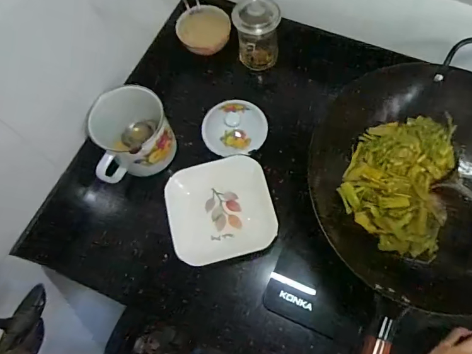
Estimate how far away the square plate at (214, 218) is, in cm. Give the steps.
Edges: (168, 225), (271, 198)
True size ≈ 18.5 cm
Apparent size = √((271 − 168)² + (225 − 198)²) = 106 px
Focal length ≈ 400 px
Distance from the camera = focal length × true size / apparent size = 400 × 18.5 / 106 = 69.8 cm
